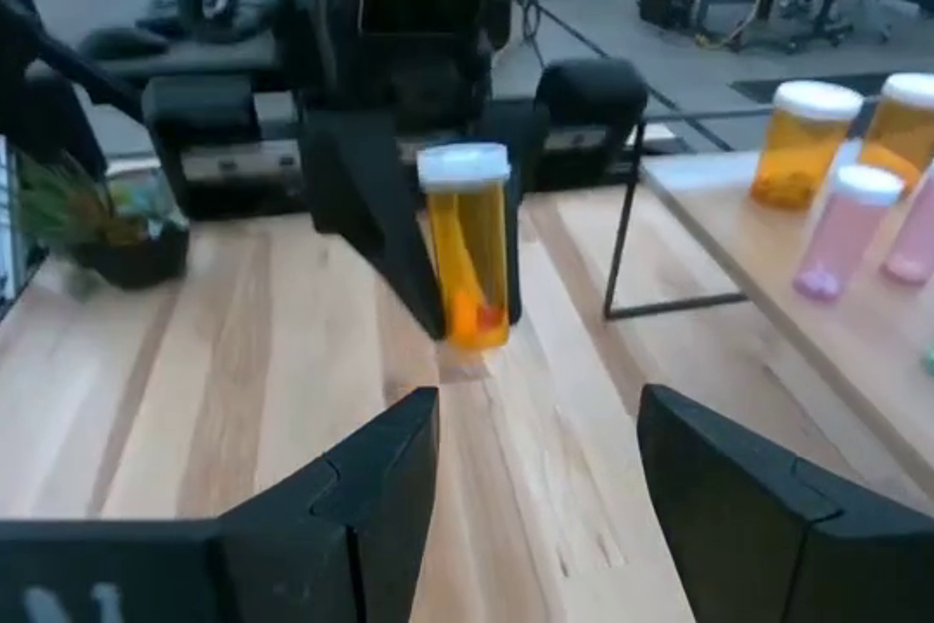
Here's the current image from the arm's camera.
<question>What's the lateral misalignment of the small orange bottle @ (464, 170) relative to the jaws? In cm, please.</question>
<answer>left by 1.8cm</answer>
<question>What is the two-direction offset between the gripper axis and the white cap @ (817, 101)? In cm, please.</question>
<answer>right by 17.4cm, up by 5.8cm</answer>
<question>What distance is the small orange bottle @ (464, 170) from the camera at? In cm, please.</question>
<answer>about 15.3cm</answer>
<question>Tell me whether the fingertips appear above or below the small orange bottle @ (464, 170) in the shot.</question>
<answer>below</answer>
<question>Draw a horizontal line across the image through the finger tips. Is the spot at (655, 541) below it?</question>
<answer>yes</answer>
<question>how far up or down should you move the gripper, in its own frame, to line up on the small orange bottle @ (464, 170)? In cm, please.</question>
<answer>up by 3.9cm</answer>
